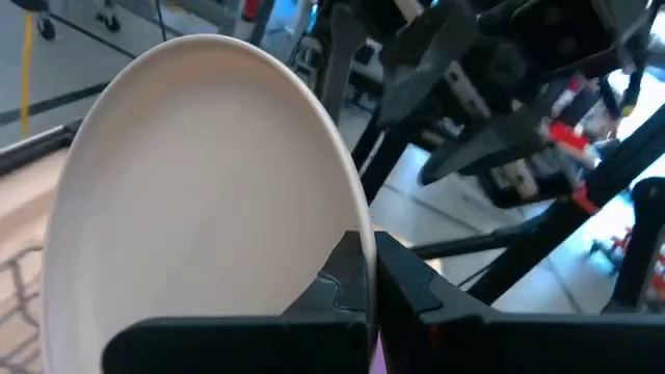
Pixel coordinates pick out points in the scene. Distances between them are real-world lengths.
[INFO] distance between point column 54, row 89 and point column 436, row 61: 2373 millimeters
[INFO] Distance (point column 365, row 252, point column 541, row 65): 185 millimeters
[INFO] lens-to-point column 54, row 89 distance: 1849 millimeters
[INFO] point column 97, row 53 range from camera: 2322 millimeters
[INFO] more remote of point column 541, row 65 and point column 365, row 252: point column 541, row 65
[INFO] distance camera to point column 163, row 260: 156 millimeters
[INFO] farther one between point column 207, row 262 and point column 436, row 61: point column 436, row 61
